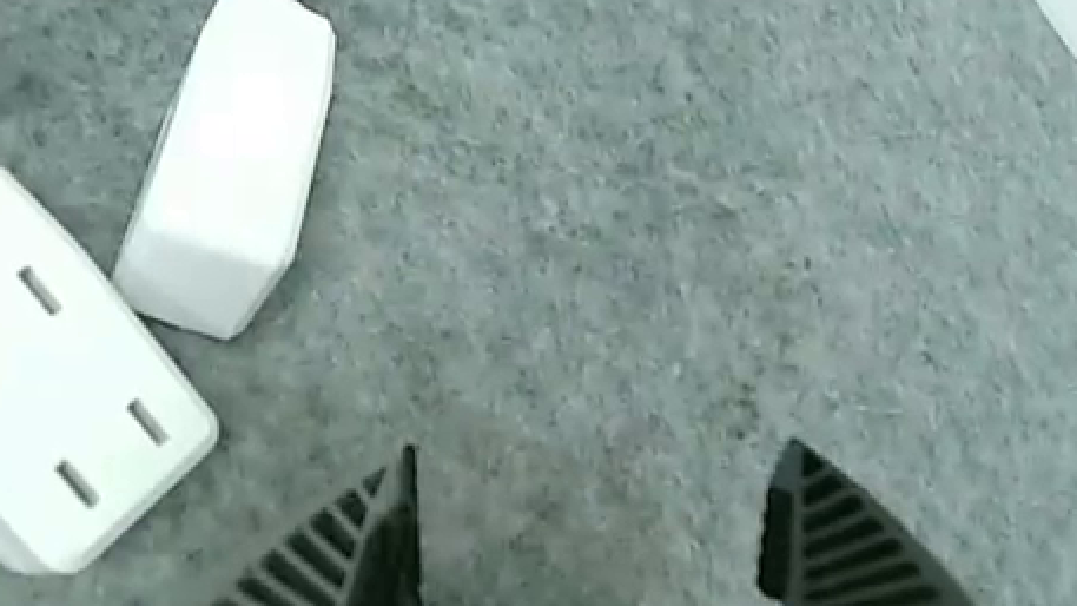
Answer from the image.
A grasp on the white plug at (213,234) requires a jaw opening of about 2.2 cm.
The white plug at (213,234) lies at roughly 14.6 cm from the camera.
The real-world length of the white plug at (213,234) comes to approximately 5.4 cm.
